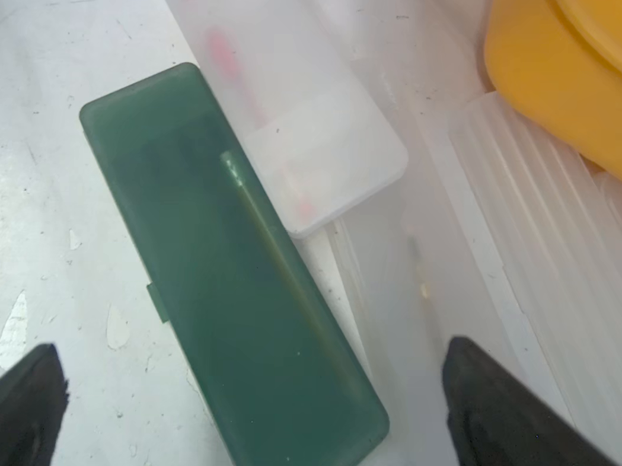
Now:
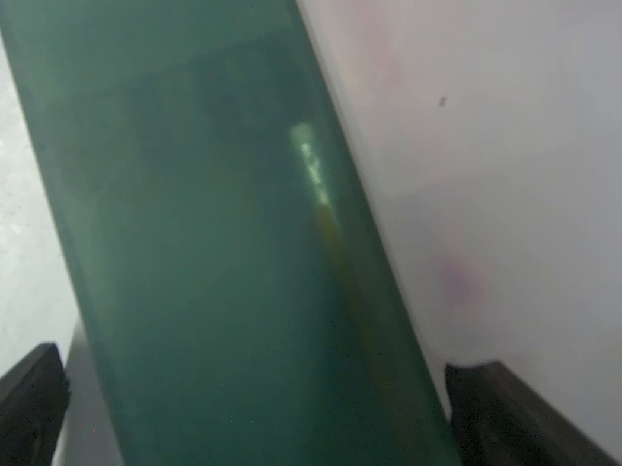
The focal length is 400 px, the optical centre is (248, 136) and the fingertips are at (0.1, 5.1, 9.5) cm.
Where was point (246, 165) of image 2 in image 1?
[199, 176]
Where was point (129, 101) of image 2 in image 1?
[141, 157]
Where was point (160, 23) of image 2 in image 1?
[151, 118]
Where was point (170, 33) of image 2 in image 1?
[157, 122]
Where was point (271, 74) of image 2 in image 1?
[204, 133]
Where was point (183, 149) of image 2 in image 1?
[170, 175]
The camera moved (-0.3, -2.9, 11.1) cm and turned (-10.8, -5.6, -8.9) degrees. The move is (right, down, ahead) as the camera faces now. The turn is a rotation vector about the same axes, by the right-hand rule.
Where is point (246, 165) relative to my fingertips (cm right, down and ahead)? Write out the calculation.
Match in image 1: (199, 176)
Lens distortion: small
Without the rotation = (199, 176) rotated by (10.8, 5.6, 8.9) degrees = (239, 96)
Disparity in y = 96 − 165 = -69 px
Pixels from centre = 96 − 136 = -40 px
Depth = (focal length × move down − pixels from centre × move ahead) / disparity = (400 × (-2.9) − (-40) × 11.1) / (-69) = (-1160 − (-444)) / (-69) = -716 / (-69) = 10.4 cm
Right of the camera = (x − centre x) × depth / focal length = (246 − 248) × 10.4 / 400 = -0.1 cm
Down from the camera = (y − centre y) × depth / focal length = (165 − 136) × 10.4 / 400 = 0.8 cm
From the fingertips = (right, down, depth) − fingertips = (-0.1, 0.8, 10.4) − (0.1, 5.1, 9.5) = (-0.2, -4.3, 0.9) cm
Between the fingers? no
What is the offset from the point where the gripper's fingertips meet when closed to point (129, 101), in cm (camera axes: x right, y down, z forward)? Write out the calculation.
Match in image 1: (141, 157)
Lens distortion: small
Without the rotation = (141, 157) rotated by (10.8, 5.6, 8.9) degrees = (185, 68)
Disparity in x = 185 − 129 = 56 px
Pixels from centre = 185 − 248 = -63 px
Depth = (focal length × move right − pixels from centre × move ahead) / disparity = (400 × (-0.3) − (-63) × 11.1) / 56 = (-120 − (-699.3)) / 56 = 579.3 / 56 = 10.3 cm
Right of the camera = (x − centre x) × depth / focal length = (129 − 248) × 10.3 / 400 = -3.1 cm
Down from the camera = (y − centre y) × depth / focal length = (101 − 136) × 10.3 / 400 = -0.9 cm
From the fingertips = (right, down, depth) − fingertips = (-3.1, -0.9, 10.3) − (0.1, 5.1, 9.5) = (-3.2, -6.0, 0.8) cm
Between the fingers? no
